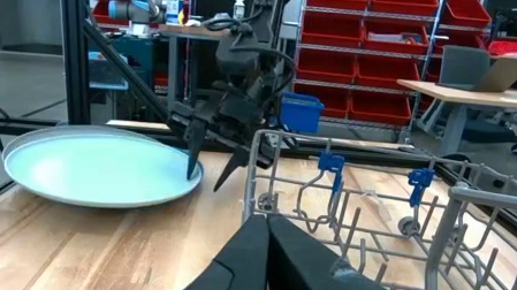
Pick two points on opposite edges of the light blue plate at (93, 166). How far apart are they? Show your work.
Physical size ≈ 27.5 cm
Edges: (3, 161), (202, 172)
Size in the image = √((202 − 3)² + (172 − 161)²) = 199 px
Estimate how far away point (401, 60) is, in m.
3.48
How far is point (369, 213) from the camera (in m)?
0.55
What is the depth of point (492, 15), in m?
4.08
